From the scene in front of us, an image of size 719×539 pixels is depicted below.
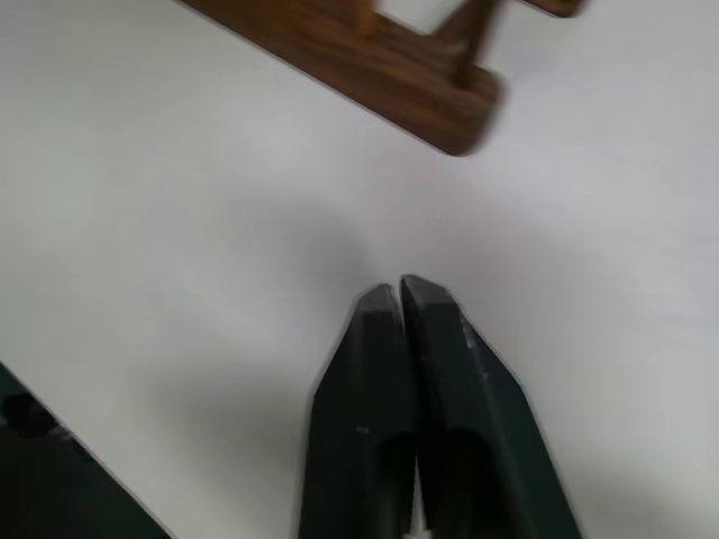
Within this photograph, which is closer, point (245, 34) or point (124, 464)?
point (124, 464)

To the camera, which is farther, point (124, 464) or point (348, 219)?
point (348, 219)

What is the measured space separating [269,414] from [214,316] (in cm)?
3.3

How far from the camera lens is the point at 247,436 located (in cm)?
10.2

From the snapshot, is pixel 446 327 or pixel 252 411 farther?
pixel 252 411

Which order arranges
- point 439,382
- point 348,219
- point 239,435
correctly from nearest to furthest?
1. point 439,382
2. point 239,435
3. point 348,219

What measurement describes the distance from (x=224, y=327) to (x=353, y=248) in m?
0.04

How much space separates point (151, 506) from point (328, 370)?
66mm

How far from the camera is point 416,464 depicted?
0.210ft

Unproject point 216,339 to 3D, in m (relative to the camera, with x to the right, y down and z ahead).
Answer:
(-0.037, 0.019, 0.119)

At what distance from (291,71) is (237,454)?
133 millimetres

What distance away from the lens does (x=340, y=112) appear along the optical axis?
0.513ft

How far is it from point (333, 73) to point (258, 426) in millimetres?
122

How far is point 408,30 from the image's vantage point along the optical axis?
6.04 inches

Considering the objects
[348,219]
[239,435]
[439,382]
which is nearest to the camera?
[439,382]

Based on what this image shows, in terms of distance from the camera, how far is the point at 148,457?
0.340 ft

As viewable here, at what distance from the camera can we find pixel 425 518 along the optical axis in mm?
65

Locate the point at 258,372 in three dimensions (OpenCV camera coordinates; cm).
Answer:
(-2.4, 2.6, 11.3)

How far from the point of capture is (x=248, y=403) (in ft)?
0.35

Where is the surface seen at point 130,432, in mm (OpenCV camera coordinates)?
(-54, 40, 106)

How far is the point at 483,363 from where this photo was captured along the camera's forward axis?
6.6 centimetres

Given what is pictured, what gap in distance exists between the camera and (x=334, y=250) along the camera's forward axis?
5.18 inches

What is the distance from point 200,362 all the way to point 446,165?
0.10 meters
